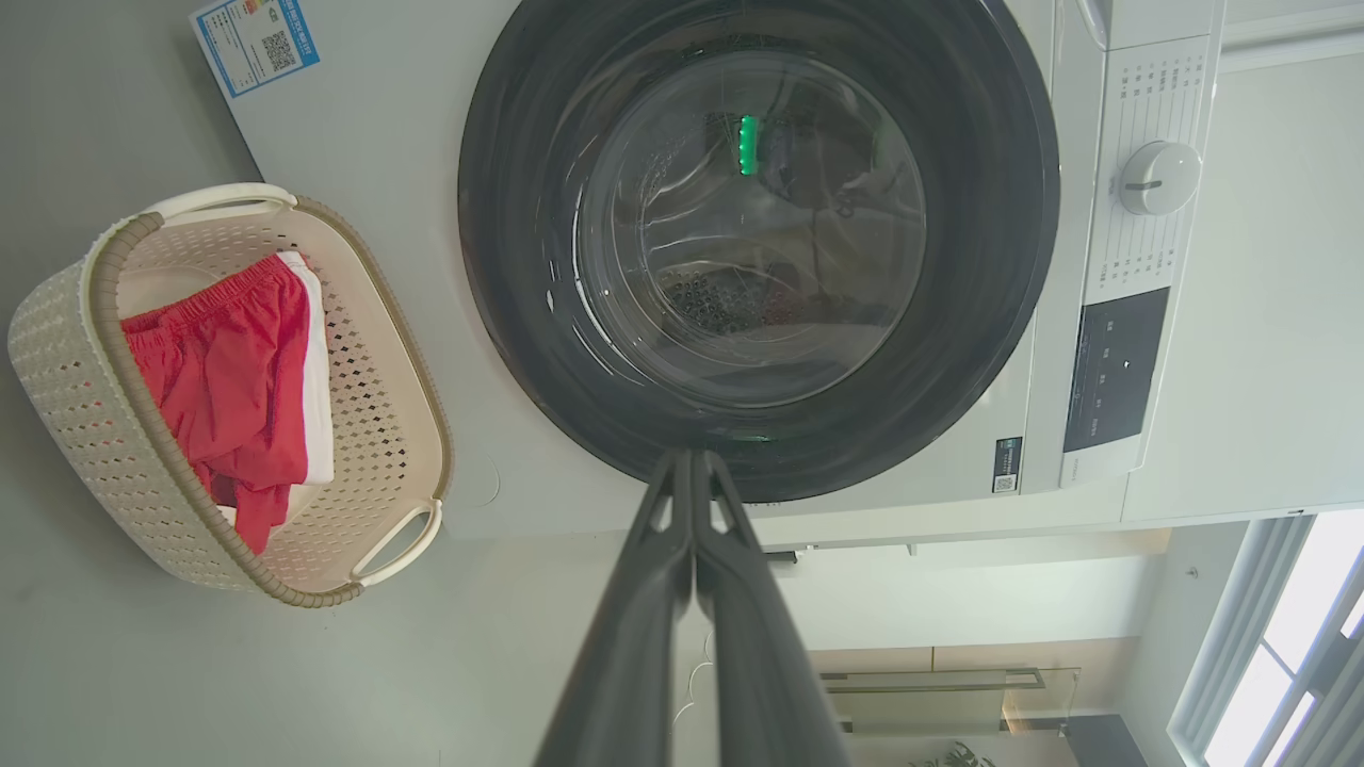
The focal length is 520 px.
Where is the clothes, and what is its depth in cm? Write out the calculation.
Position in the image: (229, 393)
Endpoints: (211, 286), (298, 486)
Span in the image = √((298 - 211)² + (486 - 286)²) = 218 px
Real span ≈ 16.4 cm
Distance from the camera = focal length · real span / span in the image = 520 · 16.4 / 218 = 39.1 cm
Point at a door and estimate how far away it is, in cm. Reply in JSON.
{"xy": [512, 265], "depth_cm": 42.2}
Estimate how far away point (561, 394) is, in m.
0.460
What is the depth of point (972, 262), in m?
0.388
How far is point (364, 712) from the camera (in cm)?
54.9
